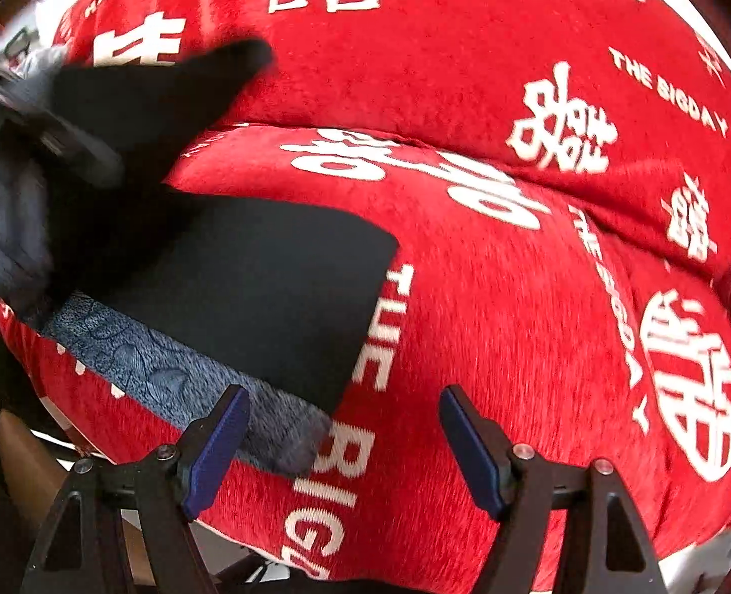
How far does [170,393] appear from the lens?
16.0cm

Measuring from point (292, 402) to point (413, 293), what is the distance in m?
0.12

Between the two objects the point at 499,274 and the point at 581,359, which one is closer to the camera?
the point at 581,359

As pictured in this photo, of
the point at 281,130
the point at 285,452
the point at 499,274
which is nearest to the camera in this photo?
the point at 285,452

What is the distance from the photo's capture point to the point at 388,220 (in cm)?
28.9

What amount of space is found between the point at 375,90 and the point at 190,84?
1.249 feet

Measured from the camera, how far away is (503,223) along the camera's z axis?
32.1 centimetres

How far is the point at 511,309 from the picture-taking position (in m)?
0.24

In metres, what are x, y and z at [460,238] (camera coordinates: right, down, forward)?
(0.091, -0.056, 0.286)

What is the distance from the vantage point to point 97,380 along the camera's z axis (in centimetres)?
17.6

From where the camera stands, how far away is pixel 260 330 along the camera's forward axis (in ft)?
0.62

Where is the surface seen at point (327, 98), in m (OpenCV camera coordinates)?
(-0.055, -0.315, 0.417)

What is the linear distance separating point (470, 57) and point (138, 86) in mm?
431

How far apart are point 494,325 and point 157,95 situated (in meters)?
0.25

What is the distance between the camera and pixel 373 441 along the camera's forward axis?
0.17 meters

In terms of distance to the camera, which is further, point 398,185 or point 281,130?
point 281,130

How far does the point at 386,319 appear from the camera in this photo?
0.719 ft
